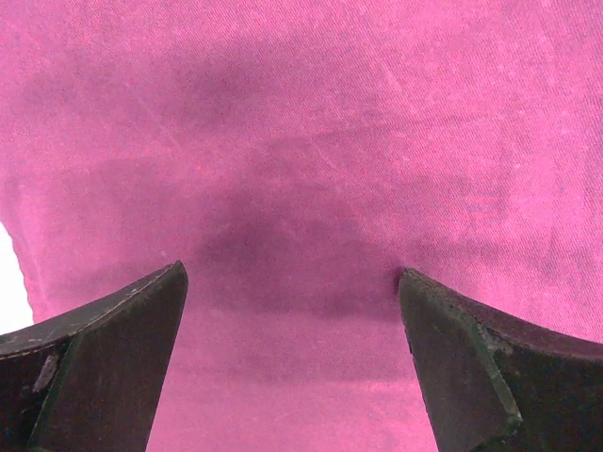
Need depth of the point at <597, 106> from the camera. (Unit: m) 0.118 m.
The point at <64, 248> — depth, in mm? 175 mm.
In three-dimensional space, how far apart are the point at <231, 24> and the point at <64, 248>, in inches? 5.1 in.
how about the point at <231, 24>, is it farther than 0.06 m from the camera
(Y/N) Y.
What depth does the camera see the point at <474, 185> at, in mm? 133 mm.
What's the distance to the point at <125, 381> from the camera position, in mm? 98 mm.
